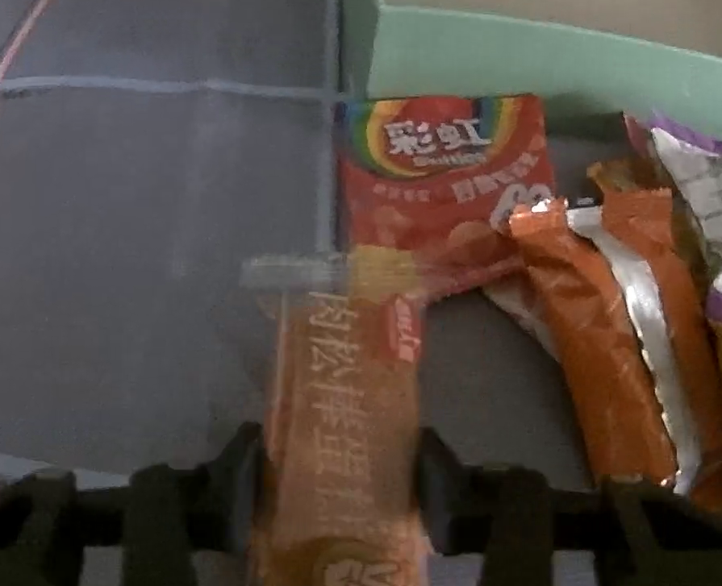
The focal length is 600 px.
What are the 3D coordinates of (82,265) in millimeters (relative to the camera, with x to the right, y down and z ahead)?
(-94, -9, 188)

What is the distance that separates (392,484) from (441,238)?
0.093 metres

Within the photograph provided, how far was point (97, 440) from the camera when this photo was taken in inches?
6.25

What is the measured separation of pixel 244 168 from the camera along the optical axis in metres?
0.216

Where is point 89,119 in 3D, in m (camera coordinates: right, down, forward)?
(-0.110, -0.071, 0.220)

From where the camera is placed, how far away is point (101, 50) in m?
0.241

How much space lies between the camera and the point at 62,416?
0.160 meters

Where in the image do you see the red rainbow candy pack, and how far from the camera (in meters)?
(442,177), 0.203 meters

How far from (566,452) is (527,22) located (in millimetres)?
148

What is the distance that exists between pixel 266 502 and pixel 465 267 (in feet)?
0.336

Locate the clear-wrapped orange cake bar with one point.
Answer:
(341,415)

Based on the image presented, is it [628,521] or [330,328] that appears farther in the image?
[330,328]

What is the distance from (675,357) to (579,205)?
0.059m

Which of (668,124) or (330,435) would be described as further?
(668,124)

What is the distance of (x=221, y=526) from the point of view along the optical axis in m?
0.096

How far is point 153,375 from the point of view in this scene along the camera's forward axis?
0.173 m

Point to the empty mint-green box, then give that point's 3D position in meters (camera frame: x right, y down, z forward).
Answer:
(611, 76), at (0.103, -0.088, 0.219)

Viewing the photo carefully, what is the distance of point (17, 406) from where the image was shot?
0.159 m

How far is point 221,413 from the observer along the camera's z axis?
17.0 cm

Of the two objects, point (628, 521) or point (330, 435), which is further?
point (330, 435)
